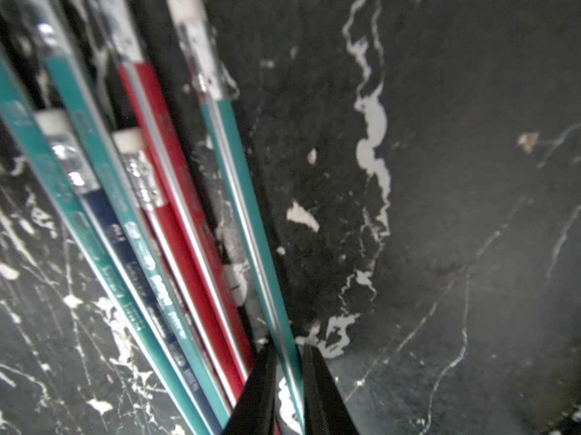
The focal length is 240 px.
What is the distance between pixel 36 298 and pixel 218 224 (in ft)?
0.261

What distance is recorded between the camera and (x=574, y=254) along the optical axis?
2.88 inches

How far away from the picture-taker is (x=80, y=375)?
0.353ft

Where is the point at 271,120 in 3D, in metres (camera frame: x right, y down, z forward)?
(-0.005, -0.023, 0.063)

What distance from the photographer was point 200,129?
6.5 centimetres

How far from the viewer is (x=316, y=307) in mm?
86

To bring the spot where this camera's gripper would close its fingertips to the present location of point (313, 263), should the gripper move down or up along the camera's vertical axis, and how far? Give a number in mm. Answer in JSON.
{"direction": "up", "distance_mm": 38}

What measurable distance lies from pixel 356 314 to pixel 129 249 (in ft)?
0.252

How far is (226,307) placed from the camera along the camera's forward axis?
0.082m

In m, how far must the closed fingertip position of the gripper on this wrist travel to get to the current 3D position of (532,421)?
0.108

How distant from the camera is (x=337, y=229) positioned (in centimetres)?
7.4

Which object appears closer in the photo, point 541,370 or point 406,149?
point 406,149

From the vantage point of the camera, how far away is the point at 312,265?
79mm

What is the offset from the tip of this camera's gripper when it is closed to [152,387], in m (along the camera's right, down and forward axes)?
(-0.062, 0.019, 0.014)

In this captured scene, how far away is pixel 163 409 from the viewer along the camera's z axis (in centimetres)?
11.4

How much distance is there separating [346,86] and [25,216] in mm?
104

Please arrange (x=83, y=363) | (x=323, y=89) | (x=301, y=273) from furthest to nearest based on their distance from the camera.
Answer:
(x=83, y=363)
(x=301, y=273)
(x=323, y=89)

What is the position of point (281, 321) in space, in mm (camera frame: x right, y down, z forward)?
(-3, 33, 83)

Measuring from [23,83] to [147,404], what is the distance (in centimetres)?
12.5

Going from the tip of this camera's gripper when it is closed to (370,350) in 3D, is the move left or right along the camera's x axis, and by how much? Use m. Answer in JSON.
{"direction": "right", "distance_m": 0.030}

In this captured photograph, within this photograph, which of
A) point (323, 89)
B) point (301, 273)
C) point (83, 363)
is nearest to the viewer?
point (323, 89)

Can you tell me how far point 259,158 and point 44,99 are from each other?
2.27 inches

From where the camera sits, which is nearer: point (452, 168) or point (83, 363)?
point (452, 168)

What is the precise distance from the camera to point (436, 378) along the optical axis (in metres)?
0.097

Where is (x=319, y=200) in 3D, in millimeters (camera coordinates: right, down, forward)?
(8, -5, 70)

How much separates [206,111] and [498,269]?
96 millimetres
